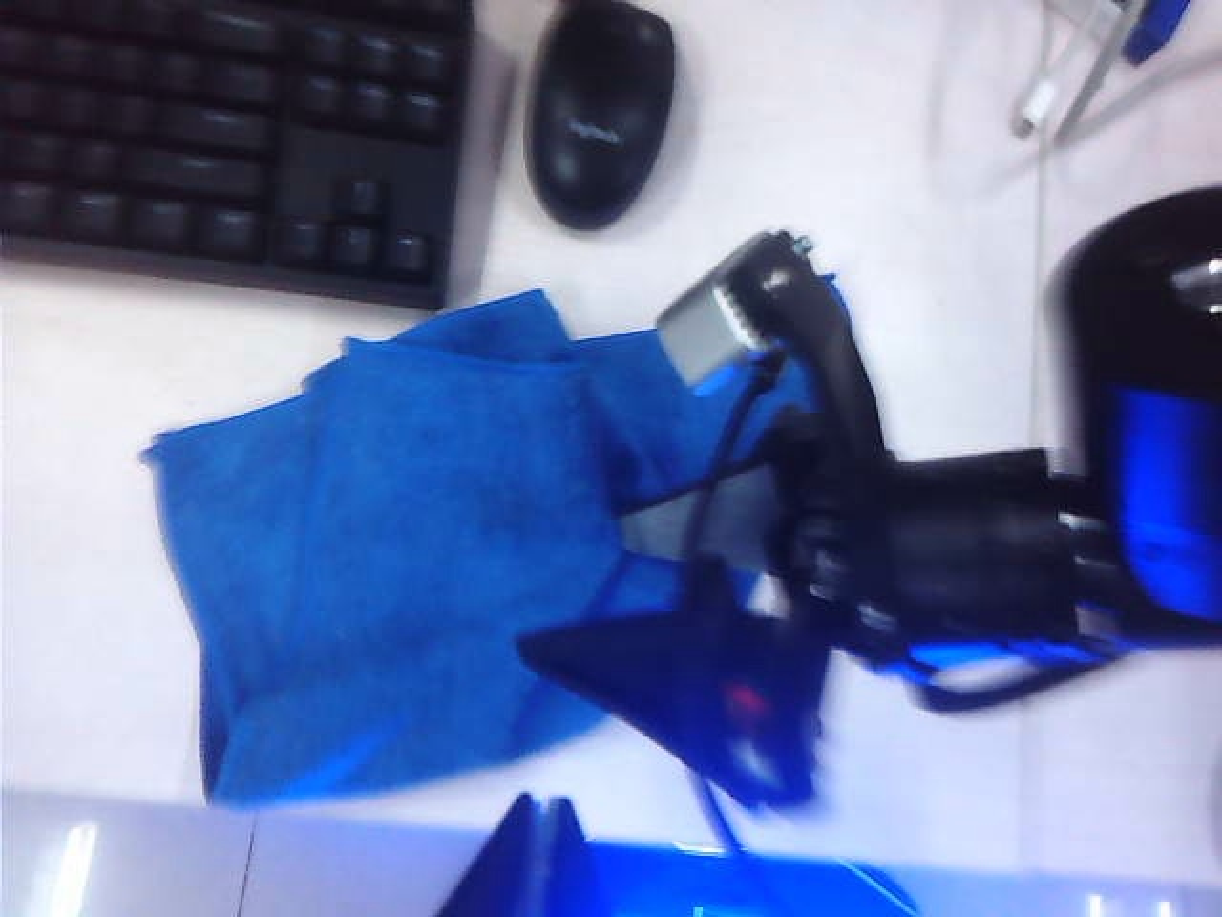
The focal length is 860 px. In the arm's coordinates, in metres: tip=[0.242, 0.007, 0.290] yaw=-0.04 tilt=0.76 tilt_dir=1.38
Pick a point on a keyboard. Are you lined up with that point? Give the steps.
Keyboard: at (231, 134)
Where the gripper would land if it went straight down: (502, 714)
Error right in the image ≈ -0.116 m
Error up in the image ≈ 0.213 m
Image right, in the arm's axes = (cos(yaw), sin(yaw)) = (cos(-0.04), sin(-0.04)) = (0.999, -0.040)
Image up, in the arm's axes = (-sin(yaw), cos(yaw)) = (0.040, 0.999)
Move = error right × image right + error up × image up = -0.116 × (0.999, -0.040) + 0.213 × (0.040, 0.999) = (-0.107, 0.217) m
New position = tip + move = (0.242, 0.007) + (-0.107, 0.217) = (0.135, 0.224) m
Length of the move = √((-0.107)² + 0.217²) = 0.242 m
Lined up (within 0.02 m)? 0.242 ≥ 0.02, so no
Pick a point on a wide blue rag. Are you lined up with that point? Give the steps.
Wide blue rag: at (384, 554)
Where the gripper would land if it went straight down: (502, 714)
Error right in the image ≈ -0.047 m
Error up in the image ≈ 0.057 m
Image right, in the arm's axes = (cos(yaw), sin(yaw)) = (cos(-0.04), sin(-0.04)) = (0.999, -0.040)
Image up, in the arm's axes = (-sin(yaw), cos(yaw)) = (0.040, 0.999)
Move = error right × image right + error up × image up = -0.047 × (0.999, -0.040) + 0.057 × (0.040, 0.999) = (-0.045, 0.059) m
New position = tip + move = (0.242, 0.007) + (-0.045, 0.059) = (0.197, 0.066) m
Length of the move = √((-0.045)² + 0.059²) = 0.074 m
Lined up (within 0.02 m)? 0.074 ≥ 0.02, so no
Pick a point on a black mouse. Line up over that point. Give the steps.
Black mouse: at (602, 106)
Where the gripper would land if it went straight down: (502, 714)
Error right in the image ≈ 0.026 m
Error up in the image ≈ 0.248 m
Image right, in the arm's axes = (cos(yaw), sin(yaw)) = (cos(-0.04), sin(-0.04)) = (0.999, -0.040)
Image up, in the arm's axes = (-sin(yaw), cos(yaw)) = (0.040, 0.999)
Move = error right × image right + error up × image up = 0.026 × (0.999, -0.040) + 0.248 × (0.040, 0.999) = (0.036, 0.247) m
New position = tip + move = (0.242, 0.007) + (0.036, 0.247) = (0.278, 0.254) m
Length of the move = √(0.036² + 0.247²) = 0.250 m
Lined up before the move (within 0.02 m)? 0.250 ≥ 0.02, so no
